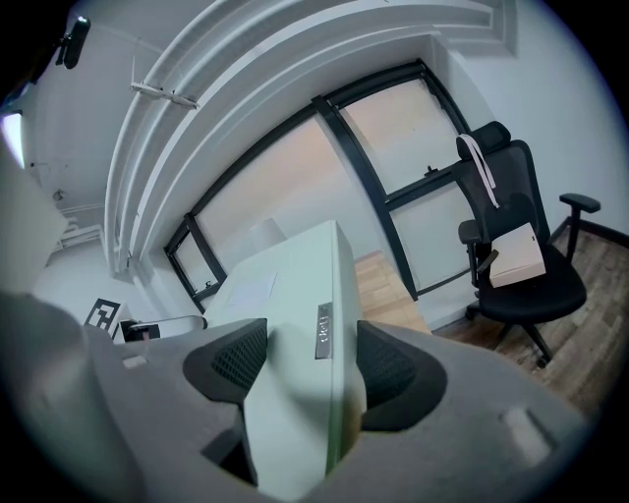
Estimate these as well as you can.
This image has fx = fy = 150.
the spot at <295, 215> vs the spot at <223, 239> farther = The spot at <223, 239>.
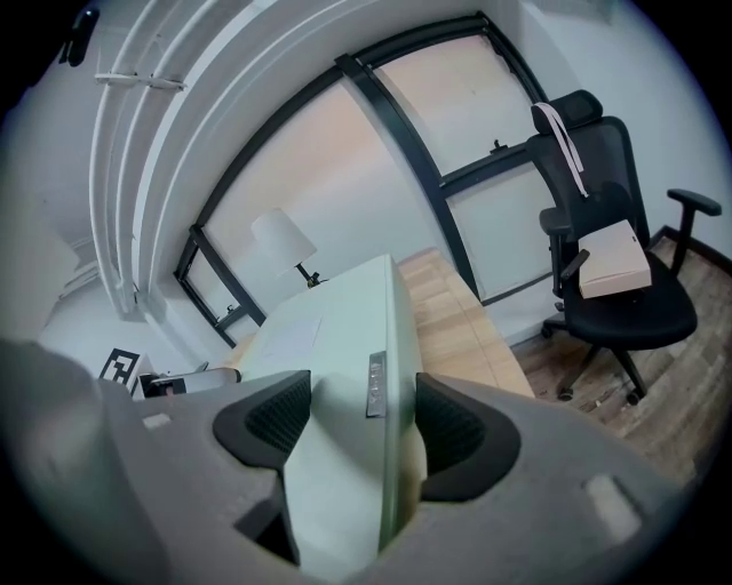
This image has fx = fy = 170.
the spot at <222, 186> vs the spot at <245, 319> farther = The spot at <245, 319>.
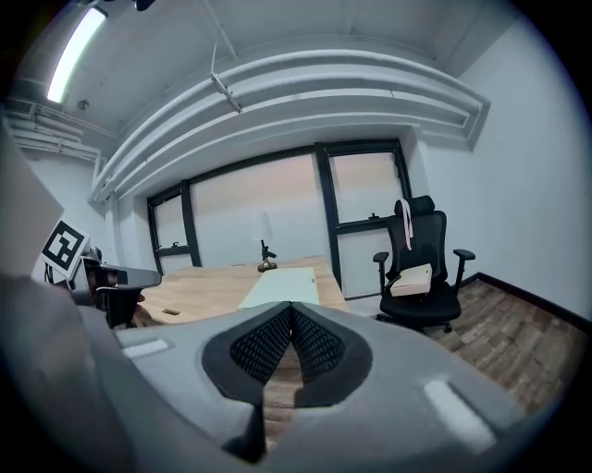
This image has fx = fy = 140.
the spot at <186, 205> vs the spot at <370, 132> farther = The spot at <186, 205>.
